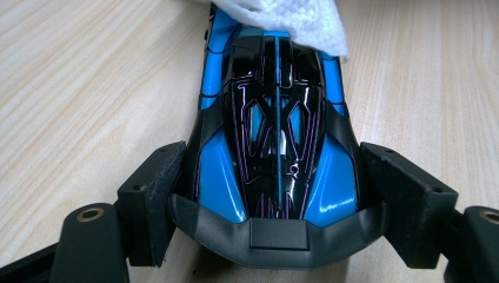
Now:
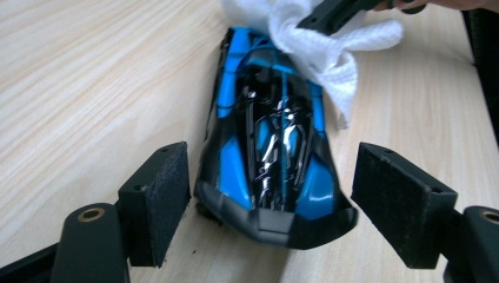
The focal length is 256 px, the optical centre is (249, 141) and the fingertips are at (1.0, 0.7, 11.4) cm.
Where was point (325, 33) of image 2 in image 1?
out of view
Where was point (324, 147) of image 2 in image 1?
[342, 124]
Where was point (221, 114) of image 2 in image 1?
[206, 105]
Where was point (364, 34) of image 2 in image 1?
out of view
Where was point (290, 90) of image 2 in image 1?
[286, 58]
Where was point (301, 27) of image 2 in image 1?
out of view
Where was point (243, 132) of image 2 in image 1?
[230, 123]
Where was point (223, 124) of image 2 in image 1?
[203, 117]
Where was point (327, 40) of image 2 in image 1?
out of view
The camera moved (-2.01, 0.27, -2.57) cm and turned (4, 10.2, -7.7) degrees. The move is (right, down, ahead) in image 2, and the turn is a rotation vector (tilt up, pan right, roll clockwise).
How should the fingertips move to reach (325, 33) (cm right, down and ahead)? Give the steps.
Same point in image 1: out of view, so can't triangulate
Depth ≈ 15.9 cm
Right of the camera = (x - centre x) · depth / focal length = (325 - 249) · 15.9 / 256 = 4.7 cm
Down from the camera = (y - centre y) · depth / focal length = (33 - 141) · 15.9 / 256 = -6.7 cm
From the fingertips = (right, down, depth) - fingertips = (4.7, -6.7, 15.9) - (1.0, 0.7, 11.4) = (3.7, -7.4, 4.5) cm
If I closed now, would that point be between the fingertips? no
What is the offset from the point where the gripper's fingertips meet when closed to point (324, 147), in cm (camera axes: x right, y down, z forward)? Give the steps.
Same point in image 1: (342, 124)
Lens distortion: small
Without the rotation = (342, 124) rotated by (-4, -10.2, 7.7) degrees = (293, 151)
Shift in x = 293 - 324 = -31 px
Pixels from centre = 293 - 249 = 44 px
Depth = (focal length · move right - pixels from centre · move ahead) / shift = (256 · (-2.01) - 44 · (-2.57)) / (-31) = (-514.56 - (-113.08)) / (-31) = -401.48 / (-31) = 13.0 cm
Right of the camera = (x - centre x) · depth / focal length = (324 - 249) · 13.0 / 256 = 3.8 cm
Down from the camera = (y - centre y) · depth / focal length = (147 - 141) · 13.0 / 256 = 0.3 cm
From the fingertips = (right, down, depth) - fingertips = (3.8, 0.3, 13.0) - (1.0, 0.7, 11.4) = (2.8, -0.4, 1.6) cm
If I closed now, would that point be between the fingertips? no
